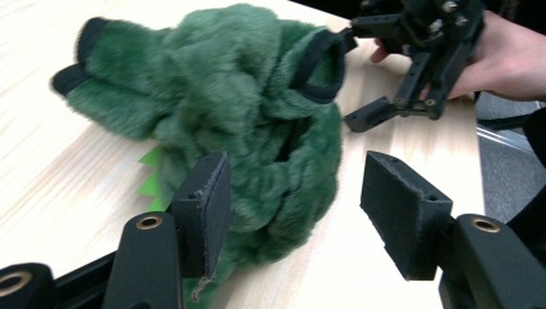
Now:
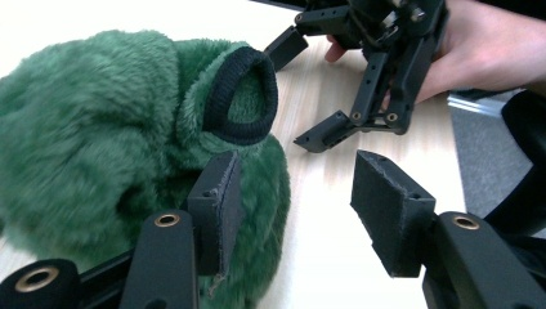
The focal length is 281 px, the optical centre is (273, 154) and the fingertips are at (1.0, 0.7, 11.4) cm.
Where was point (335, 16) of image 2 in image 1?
[387, 21]
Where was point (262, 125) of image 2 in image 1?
[331, 90]
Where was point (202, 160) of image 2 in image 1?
[285, 109]
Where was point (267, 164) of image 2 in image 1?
[329, 123]
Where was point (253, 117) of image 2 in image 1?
[324, 84]
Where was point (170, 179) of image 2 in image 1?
[256, 125]
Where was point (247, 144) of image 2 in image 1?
[320, 103]
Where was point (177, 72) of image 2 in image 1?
[281, 40]
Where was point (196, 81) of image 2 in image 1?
[290, 49]
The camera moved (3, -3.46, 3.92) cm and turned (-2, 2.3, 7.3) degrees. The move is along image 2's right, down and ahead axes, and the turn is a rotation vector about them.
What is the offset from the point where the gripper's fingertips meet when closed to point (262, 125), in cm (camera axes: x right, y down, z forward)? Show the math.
In image 1: (331, 90)
Lens distortion: small
Corrected for the turn = (331, 90) rotated by (2, -2.3, -7.3) degrees = (311, 74)
Shift in y = 74 - 125 = -51 px
Pixels from centre = 74 - 154 = -80 px
Depth = (focal length × move down - pixels from centre × move ahead) / shift = (281 × (-3.46) - (-80) × 3.92) / (-51) = (-972.26 - (-313.6)) / (-51) = -658.66 / (-51) = 12.9 cm
Right of the camera = (x - centre x) × depth / focal length = (262 - 273) × 12.9 / 281 = -0.5 cm
Down from the camera = (y - centre y) × depth / focal length = (125 - 154) × 12.9 / 281 = -1.3 cm
Offset = (right, down, depth) - fingertips = (-0.5, -1.3, 12.9) - (1.0, 0.7, 11.4) = (-1.5, -2.0, 1.5) cm
Would the fingertips close on that exact spot? no
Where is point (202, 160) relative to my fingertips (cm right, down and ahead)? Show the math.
In image 1: (285, 109)
Lens distortion: small
Corrected for the turn = (285, 109) rotated by (2, -2.3, -7.3) degrees = (267, 98)
Shift in x = 267 - 202 = 65 px
Pixels from centre = 267 - 273 = -6 px
Depth = (focal length × move right - pixels from centre × move ahead) / shift = (281 × 3 - (-6) × 3.92) / 65 = (843 - (-23.52)) / 65 = 866.52 / 65 = 13.3 cm
Right of the camera = (x - centre x) × depth / focal length = (202 - 273) × 13.3 / 281 = -3.4 cm
Down from the camera = (y - centre y) × depth / focal length = (160 - 154) × 13.3 / 281 = 0.3 cm
Offset = (right, down, depth) - fingertips = (-3.4, 0.3, 13.3) - (1.0, 0.7, 11.4) = (-4.4, -0.4, 1.9) cm
Would the fingertips close on that exact spot? no
